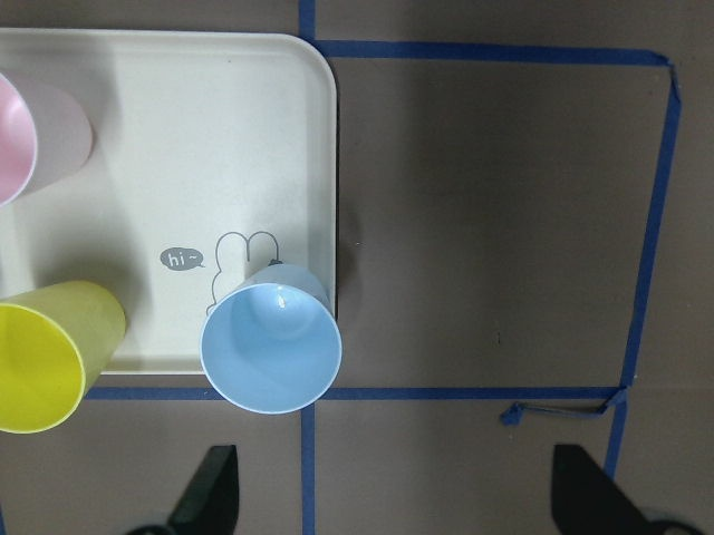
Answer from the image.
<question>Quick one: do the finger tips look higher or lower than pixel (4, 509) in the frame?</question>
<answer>higher</answer>
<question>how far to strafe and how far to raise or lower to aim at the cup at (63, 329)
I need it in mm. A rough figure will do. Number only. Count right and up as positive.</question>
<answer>[-169, 13]</answer>
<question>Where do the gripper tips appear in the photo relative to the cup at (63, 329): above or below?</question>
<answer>below</answer>
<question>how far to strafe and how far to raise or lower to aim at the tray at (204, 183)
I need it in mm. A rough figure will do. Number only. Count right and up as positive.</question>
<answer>[-115, 93]</answer>
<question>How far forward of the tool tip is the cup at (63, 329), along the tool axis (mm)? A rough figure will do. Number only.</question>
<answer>112</answer>
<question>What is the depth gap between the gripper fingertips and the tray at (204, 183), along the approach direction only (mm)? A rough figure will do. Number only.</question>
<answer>188</answer>
